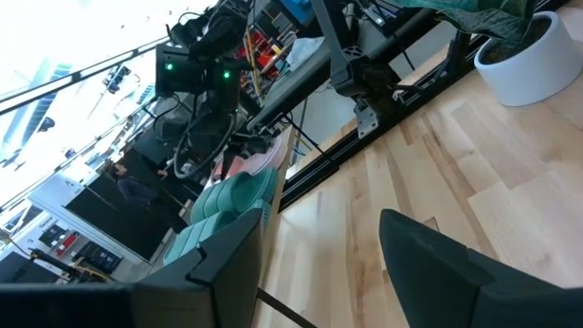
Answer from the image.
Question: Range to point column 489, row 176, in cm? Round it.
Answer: around 37 cm

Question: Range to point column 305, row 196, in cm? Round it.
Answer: around 72 cm

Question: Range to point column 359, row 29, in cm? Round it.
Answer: around 112 cm

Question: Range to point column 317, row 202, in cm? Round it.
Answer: around 66 cm

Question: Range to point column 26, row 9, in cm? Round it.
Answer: around 295 cm

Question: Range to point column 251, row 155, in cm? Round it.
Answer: around 54 cm

